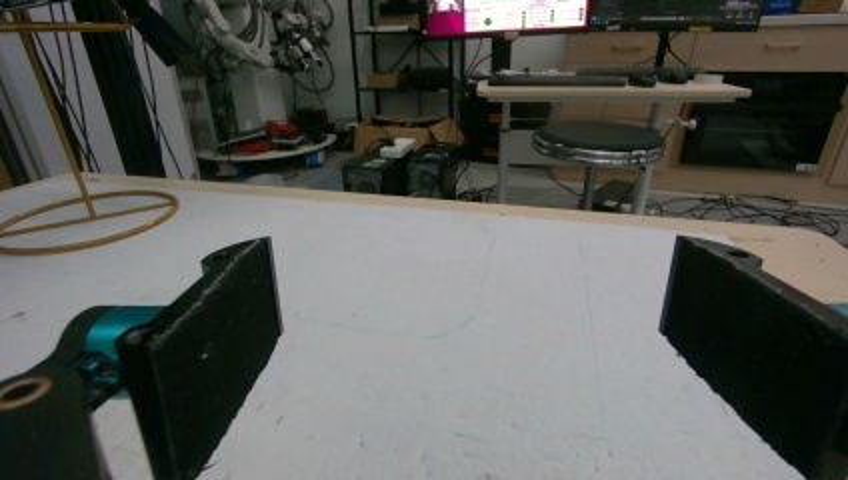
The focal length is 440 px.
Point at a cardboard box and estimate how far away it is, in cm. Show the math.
Pixel: (425, 129)
Endpoints: (355, 137), (456, 127)
Size in pixels = sqrt((456 - 355)^2 + (137 - 127)^2) = 101 px
Real size ≈ 64.7 cm
Distance from the camera = focal length * real size / size in pixels = 440 * 64.7 / 101 = 281.9 cm
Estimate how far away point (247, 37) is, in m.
2.702
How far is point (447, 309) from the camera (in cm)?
28.7
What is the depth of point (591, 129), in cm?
115.7
